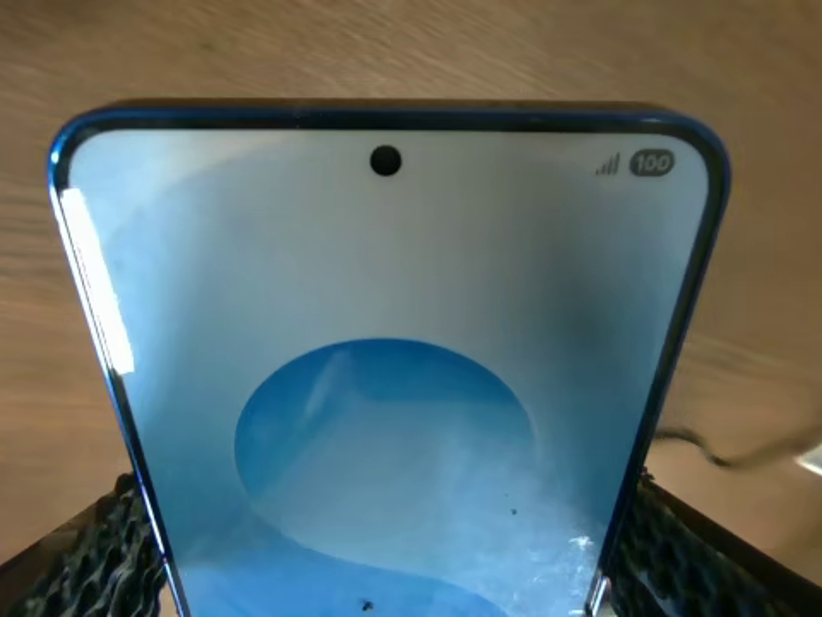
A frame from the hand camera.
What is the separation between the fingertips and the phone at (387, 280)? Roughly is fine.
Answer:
roughly 48 mm
